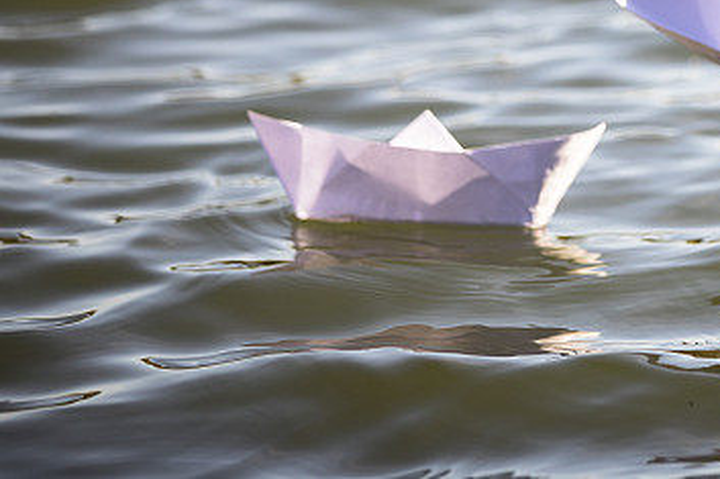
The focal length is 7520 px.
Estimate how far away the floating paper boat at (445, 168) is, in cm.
564.2
